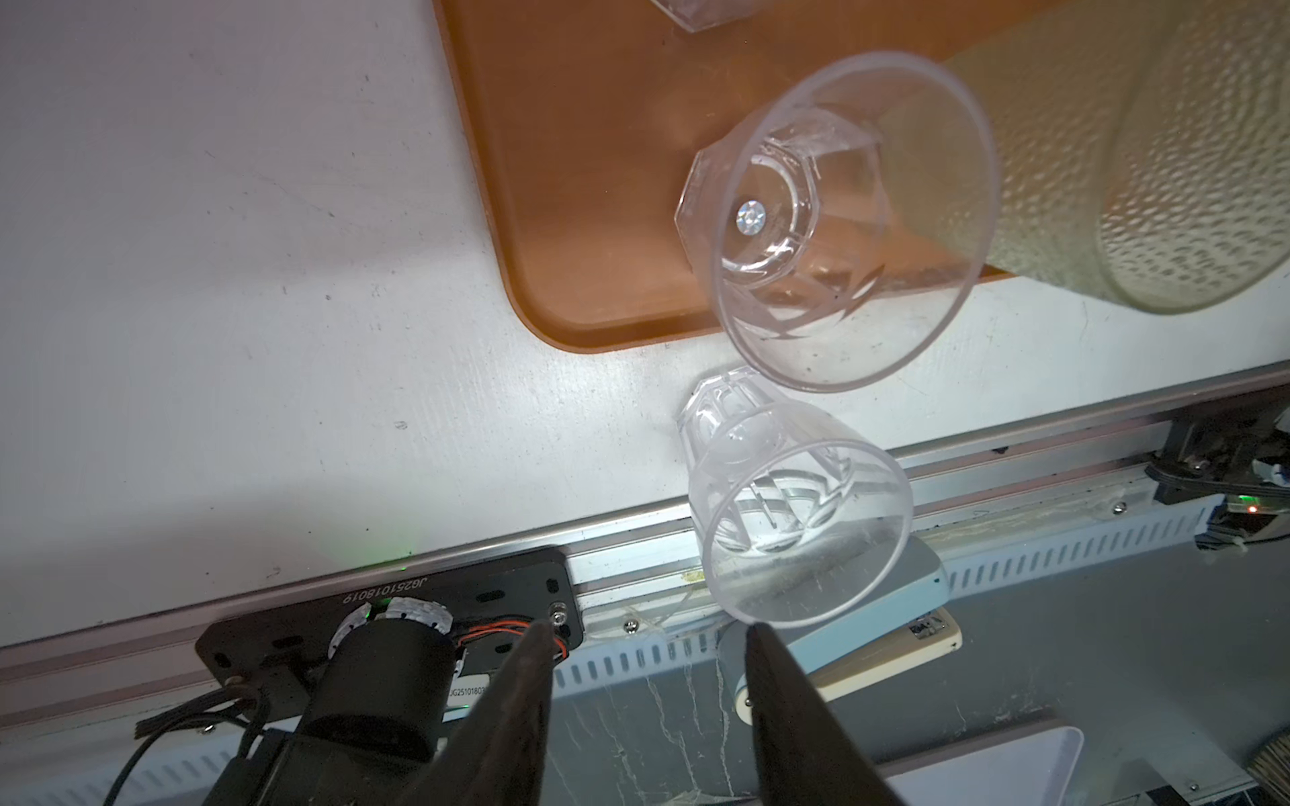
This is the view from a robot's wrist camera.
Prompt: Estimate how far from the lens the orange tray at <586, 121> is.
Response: 18.0 centimetres

